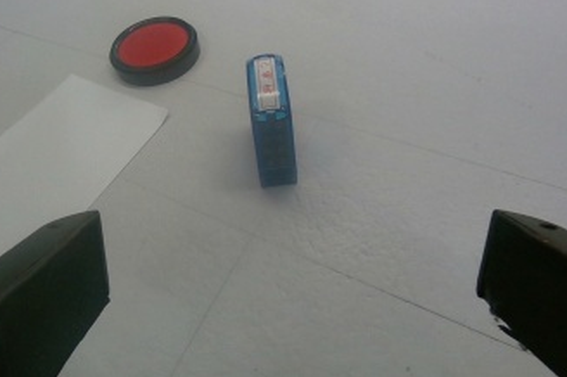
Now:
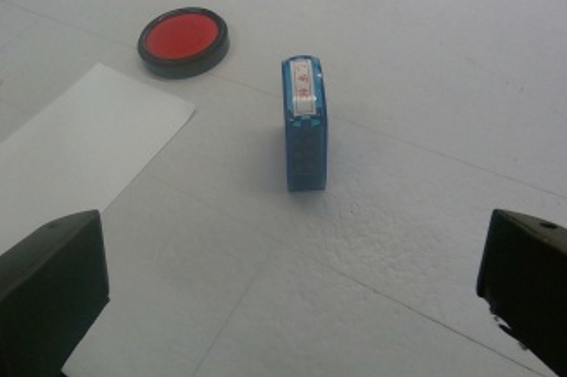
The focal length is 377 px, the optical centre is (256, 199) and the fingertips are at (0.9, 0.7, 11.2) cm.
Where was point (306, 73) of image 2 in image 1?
[269, 70]
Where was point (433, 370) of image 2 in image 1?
[406, 348]
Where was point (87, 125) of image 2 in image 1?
[62, 135]
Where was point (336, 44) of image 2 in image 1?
[302, 45]
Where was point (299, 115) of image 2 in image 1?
[264, 109]
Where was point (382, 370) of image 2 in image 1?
[358, 352]
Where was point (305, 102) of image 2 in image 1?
[269, 98]
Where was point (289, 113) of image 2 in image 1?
[254, 108]
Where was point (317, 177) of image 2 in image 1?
[288, 171]
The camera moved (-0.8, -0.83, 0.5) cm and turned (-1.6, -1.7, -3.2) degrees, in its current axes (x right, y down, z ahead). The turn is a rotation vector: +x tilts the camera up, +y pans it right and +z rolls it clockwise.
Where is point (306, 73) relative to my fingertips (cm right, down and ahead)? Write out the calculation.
Match in image 1: (269, 70)
Lens distortion: small
Corrected for the turn = (269, 70) rotated by (1.6, 1.7, 3.2) degrees = (288, 59)
Shift in x = 288 − 306 = -18 px
Pixels from centre = 288 − 256 = 32 px
Depth = (focal length × move right − pixels from centre × move ahead) / shift = (377 × (-0.8) − 32 × 0.5) / (-18) = (-301.6 − 16) / (-18) = -317.6 / (-18) = 17.6 cm
Right of the camera = (x − centre x) × depth / focal length = (306 − 256) × 17.6 / 377 = 2.3 cm
Down from the camera = (y − centre y) × depth / focal length = (73 − 199) × 17.6 / 377 = -5.9 cm
Offset = (right, down, depth) − fingertips = (2.3, -5.9, 17.6) − (0.9, 0.7, 11.2) = (1.4, -6.6, 6.4) cm
If I closed now, would that point be between the fingertips? no
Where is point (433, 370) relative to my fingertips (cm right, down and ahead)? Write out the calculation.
Match in image 1: (406, 348)
Lens distortion: small
Corrected for the turn = (406, 348) rotated by (1.6, 1.7, 3.2) degrees = (409, 346)
Shift in x = 409 − 433 = -24 px
Pixels from centre = 409 − 256 = 153 px
Depth = (focal length × move right − pixels from centre × move ahead) / shift = (377 × (-0.8) − 153 × 0.5) / (-24) = (-301.6 − 76.5) / (-24) = -378.1 / (-24) = 15.8 cm
Right of the camera = (x − centre x) × depth / focal length = (433 − 256) × 15.8 / 377 = 7.4 cm
Down from the camera = (y − centre y) × depth / focal length = (370 − 199) × 15.8 / 377 = 7.2 cm
Offset = (right, down, depth) − fingertips = (7.4, 7.2, 15.8) − (0.9, 0.7, 11.2) = (6.5, 6.5, 4.6) cm
If I closed now, would that point be between the fingertips? no
